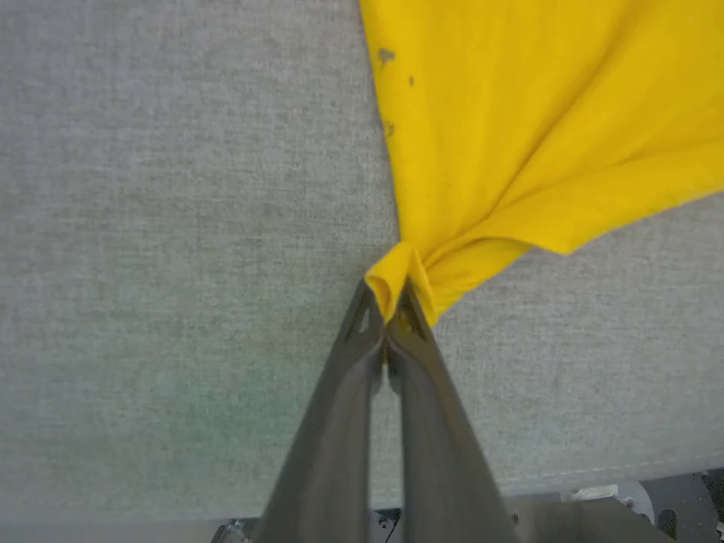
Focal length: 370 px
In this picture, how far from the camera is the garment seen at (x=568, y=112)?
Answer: 4.2 inches
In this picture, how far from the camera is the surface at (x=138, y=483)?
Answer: 4.3 inches
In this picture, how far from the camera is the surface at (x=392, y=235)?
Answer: 4.3 inches
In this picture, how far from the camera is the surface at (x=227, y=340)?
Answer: 4.2 inches
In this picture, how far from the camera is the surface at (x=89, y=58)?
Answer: 3.5 inches
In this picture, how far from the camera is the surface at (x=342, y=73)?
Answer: 3.9 inches
